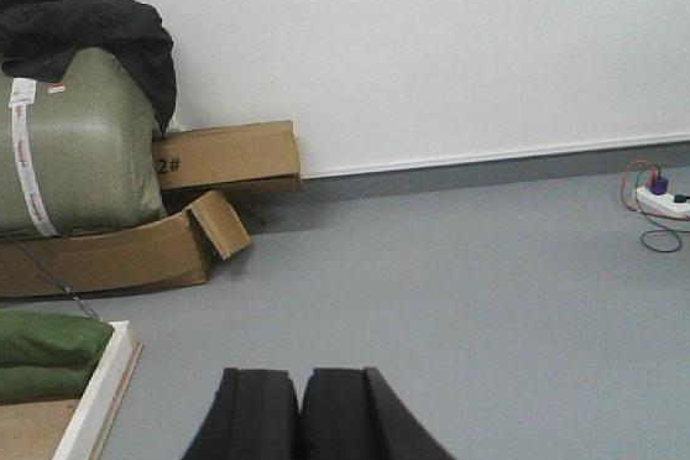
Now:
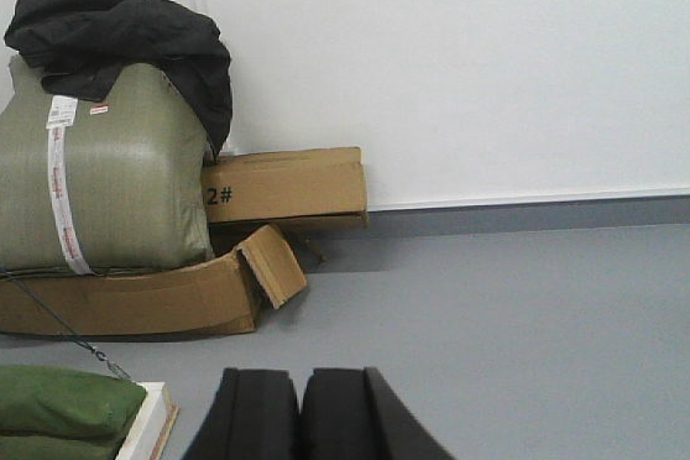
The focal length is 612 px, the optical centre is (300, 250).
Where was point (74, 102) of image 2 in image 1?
[33, 83]
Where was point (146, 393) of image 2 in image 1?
[113, 329]
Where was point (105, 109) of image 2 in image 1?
[62, 88]
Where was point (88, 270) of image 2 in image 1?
[54, 231]
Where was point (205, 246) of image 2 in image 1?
[159, 206]
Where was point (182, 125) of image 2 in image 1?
[132, 102]
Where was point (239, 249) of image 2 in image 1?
[189, 208]
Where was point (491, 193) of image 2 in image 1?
[409, 158]
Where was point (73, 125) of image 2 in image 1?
[34, 103]
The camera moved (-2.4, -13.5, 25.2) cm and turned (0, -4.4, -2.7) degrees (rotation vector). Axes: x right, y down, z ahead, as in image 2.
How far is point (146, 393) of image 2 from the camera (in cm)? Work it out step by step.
In image 1: (113, 329)
Lens distortion: small
Corrected for the turn = (113, 329) rotated by (0, 4.4, 2.7) degrees = (160, 320)
Shift in y = 320 - 393 = -73 px
Pixels from centre = 320 - 250 = 70 px
Depth = (focal length * move down - pixels from centre * move ahead) / shift = (612 * (-13.5) - 70 * 25.2) / (-73) = (-8262 - 1764) / (-73) = -10026 / (-73) = 137.3 cm
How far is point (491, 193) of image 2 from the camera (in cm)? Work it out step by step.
In image 1: (409, 158)
Lens distortion: small
Corrected for the turn = (409, 158) rotated by (0, 4.4, 2.7) degrees = (463, 163)
Shift in y = 163 - 193 = -30 px
Pixels from centre = 163 - 250 = -87 px
Depth = (focal length * move down - pixels from centre * move ahead) / shift = (612 * (-13.5) - (-87) * 25.2) / (-30) = (-8262 - (-2192.4)) / (-30) = -6069.6 / (-30) = 202.3 cm
